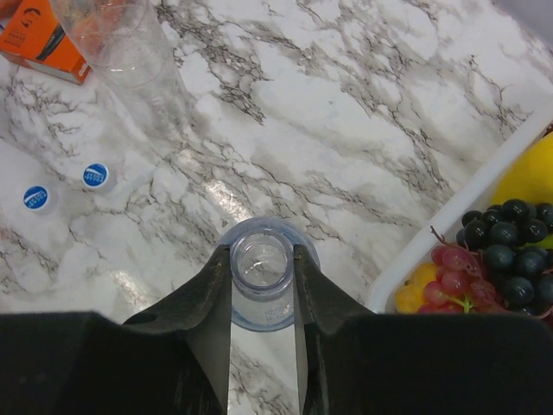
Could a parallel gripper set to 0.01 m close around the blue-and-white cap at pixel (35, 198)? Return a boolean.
False
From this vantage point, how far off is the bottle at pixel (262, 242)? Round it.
0.16 m.
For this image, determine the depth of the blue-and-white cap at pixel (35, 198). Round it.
0.34 m.
